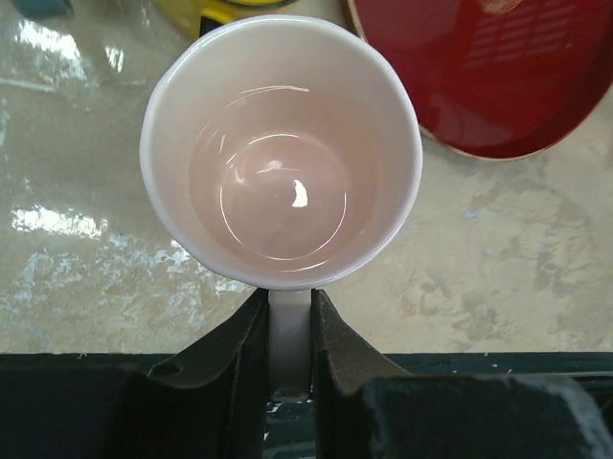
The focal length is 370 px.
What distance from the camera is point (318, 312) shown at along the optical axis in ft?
0.36

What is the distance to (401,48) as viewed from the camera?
273mm

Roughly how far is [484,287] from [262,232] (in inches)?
11.93

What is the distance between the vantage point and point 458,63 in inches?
11.56

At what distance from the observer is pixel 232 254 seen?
123mm

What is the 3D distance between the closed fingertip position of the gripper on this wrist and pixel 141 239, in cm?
13.9

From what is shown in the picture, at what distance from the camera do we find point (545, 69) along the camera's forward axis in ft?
1.07

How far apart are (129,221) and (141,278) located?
0.04 metres

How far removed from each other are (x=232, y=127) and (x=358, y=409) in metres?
0.12

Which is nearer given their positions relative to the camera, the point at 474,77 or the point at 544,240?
the point at 474,77

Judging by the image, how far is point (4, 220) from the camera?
21.0 centimetres

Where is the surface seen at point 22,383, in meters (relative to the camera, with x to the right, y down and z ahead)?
(-0.025, 0.013, 0.032)

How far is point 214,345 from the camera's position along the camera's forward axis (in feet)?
0.28

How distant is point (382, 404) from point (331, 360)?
46 mm

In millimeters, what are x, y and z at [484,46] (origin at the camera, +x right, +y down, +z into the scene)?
(139, -151, 299)

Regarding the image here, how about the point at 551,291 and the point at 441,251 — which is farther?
the point at 551,291

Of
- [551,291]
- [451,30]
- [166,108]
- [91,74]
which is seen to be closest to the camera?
[166,108]

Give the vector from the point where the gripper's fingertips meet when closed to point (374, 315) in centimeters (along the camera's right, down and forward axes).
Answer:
(6.3, 4.8, 17.9)

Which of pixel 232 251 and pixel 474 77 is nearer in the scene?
pixel 232 251

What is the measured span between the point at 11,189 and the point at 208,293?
0.13 metres

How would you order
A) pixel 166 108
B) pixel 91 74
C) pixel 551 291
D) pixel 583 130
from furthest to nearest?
1. pixel 551 291
2. pixel 583 130
3. pixel 91 74
4. pixel 166 108

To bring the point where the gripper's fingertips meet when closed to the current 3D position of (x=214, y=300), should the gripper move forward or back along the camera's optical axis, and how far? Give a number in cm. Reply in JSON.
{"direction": "forward", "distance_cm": 12.0}

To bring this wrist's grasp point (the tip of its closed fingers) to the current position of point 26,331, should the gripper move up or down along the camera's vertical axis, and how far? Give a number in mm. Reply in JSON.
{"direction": "down", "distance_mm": 37}

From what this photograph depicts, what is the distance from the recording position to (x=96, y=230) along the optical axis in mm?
229

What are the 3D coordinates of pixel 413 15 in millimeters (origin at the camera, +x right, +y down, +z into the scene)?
(74, -159, 270)

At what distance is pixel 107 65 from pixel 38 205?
0.296 ft

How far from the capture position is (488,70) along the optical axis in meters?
0.30
